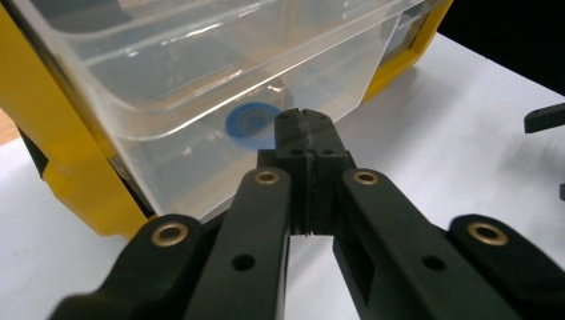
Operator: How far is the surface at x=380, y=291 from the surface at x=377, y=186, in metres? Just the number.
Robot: 0.028
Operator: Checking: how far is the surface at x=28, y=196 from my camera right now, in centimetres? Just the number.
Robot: 23.3
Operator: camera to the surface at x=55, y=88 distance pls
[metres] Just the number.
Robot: 0.096
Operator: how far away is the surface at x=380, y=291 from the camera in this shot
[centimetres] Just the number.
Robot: 6.3
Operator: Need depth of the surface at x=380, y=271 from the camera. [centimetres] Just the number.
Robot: 6.2
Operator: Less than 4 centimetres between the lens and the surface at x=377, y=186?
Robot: no
